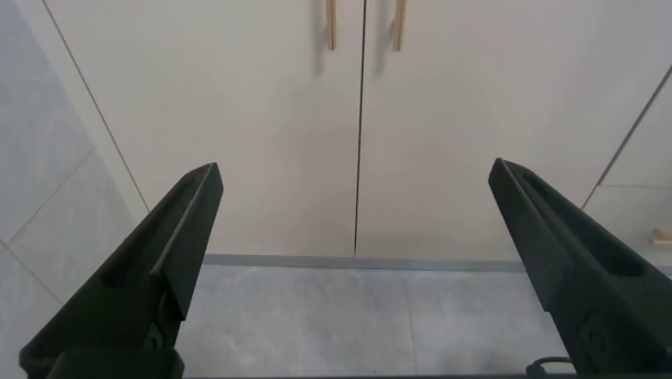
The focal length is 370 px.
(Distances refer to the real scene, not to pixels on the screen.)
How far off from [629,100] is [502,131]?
16.6cm

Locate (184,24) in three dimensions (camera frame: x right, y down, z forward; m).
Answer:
(-0.185, -0.202, 0.437)

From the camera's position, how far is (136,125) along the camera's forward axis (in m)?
0.540

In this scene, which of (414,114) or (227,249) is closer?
(414,114)

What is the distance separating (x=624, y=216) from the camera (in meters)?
0.664

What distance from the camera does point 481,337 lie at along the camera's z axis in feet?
2.433

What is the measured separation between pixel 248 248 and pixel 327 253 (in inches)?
6.46

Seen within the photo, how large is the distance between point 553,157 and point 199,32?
1.781ft

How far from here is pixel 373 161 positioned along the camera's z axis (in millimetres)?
580

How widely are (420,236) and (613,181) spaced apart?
1.090ft

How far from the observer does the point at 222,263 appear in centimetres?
87.0

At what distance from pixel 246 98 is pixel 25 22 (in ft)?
0.916

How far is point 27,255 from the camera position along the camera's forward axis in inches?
18.38

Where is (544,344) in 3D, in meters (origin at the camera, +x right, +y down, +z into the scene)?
(0.418, 0.312, 0.731)

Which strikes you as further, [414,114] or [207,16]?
[414,114]

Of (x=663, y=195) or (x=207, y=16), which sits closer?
(x=207, y=16)

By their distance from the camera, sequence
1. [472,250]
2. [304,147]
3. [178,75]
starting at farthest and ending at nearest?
1. [472,250]
2. [304,147]
3. [178,75]

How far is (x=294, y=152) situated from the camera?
570 mm

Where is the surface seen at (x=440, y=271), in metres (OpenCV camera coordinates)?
(0.246, 0.193, 0.864)

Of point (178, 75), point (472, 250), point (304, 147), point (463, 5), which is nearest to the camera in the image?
point (463, 5)

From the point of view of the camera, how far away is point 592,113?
0.515 metres

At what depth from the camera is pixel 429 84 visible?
0.487m

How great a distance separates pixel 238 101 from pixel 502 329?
68.2cm
